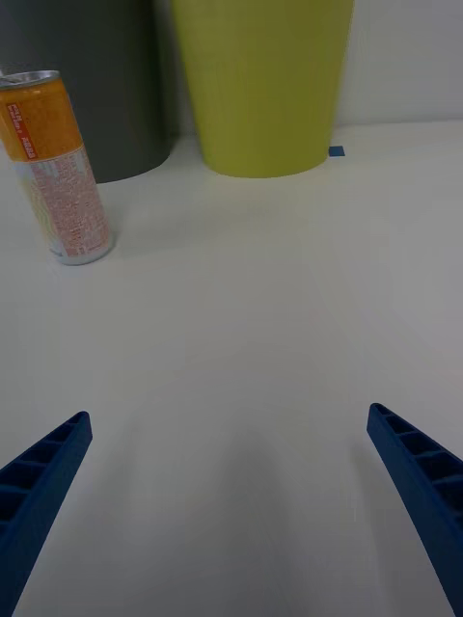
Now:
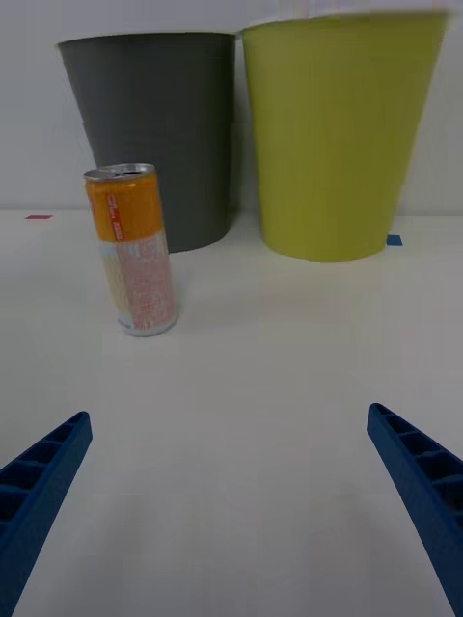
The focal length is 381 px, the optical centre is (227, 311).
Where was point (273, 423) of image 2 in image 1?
[208, 330]
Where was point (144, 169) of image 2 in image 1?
[48, 75]
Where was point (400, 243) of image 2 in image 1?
[343, 154]
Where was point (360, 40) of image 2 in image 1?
out of view
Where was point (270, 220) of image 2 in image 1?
[208, 138]
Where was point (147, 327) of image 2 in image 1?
[80, 254]
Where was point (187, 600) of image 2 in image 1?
[123, 487]
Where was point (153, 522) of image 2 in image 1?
[90, 427]
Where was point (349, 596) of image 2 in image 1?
[273, 465]
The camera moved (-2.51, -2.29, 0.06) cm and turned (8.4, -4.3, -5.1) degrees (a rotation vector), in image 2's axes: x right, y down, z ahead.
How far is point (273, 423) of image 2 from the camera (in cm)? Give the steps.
Same point in image 1: (208, 330)
Lens distortion: small
With the camera's turn undone = (208, 330) rotated by (-8.4, 4.3, 5.1) degrees = (232, 386)
Disparity in x = 232 - 273 = -41 px
Pixels from centre = 232 - 227 = 5 px
Depth = (focal length × move right - pixels from centre × move ahead) / disparity = (381 × (-2.51) - 5 × 0.06) / (-41) = (-956.31 - 0.3) / (-41) = -956.61 / (-41) = 23.3 cm
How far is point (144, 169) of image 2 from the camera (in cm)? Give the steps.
Same point in image 1: (48, 75)
Lens distortion: too large to triangulate
Estimated depth ≈ 28.5 cm
